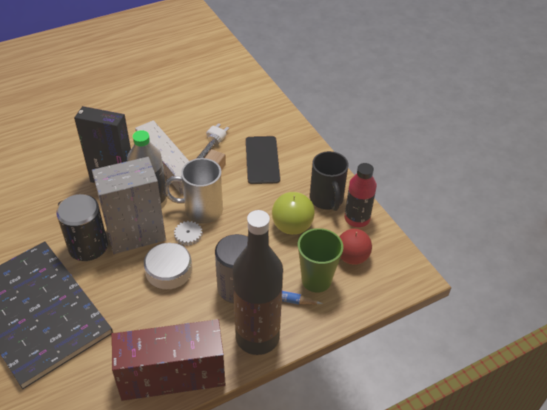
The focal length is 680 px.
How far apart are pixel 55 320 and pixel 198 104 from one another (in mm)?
628

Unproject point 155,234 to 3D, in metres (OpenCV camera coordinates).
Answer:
(-0.221, 0.056, 1.263)

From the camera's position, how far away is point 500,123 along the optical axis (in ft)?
8.785

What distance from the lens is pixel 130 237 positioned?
4.085ft

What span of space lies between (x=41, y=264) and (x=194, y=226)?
28.6cm

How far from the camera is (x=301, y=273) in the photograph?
119.8cm

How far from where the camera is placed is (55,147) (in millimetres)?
1453

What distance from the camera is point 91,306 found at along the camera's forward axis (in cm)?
116.5

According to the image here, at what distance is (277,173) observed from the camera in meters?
1.402

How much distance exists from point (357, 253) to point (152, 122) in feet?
1.786

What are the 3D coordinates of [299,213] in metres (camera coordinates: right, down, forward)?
(0.048, 0.016, 1.251)

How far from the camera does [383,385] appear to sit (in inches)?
74.97

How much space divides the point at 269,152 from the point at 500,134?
149.5cm

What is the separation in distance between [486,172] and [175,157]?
147.8 centimetres

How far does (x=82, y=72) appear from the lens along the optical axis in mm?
1634

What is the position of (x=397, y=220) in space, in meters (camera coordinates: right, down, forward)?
(0.423, 0.052, 2.323)

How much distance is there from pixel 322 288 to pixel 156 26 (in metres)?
0.928

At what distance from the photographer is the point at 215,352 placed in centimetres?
101.6
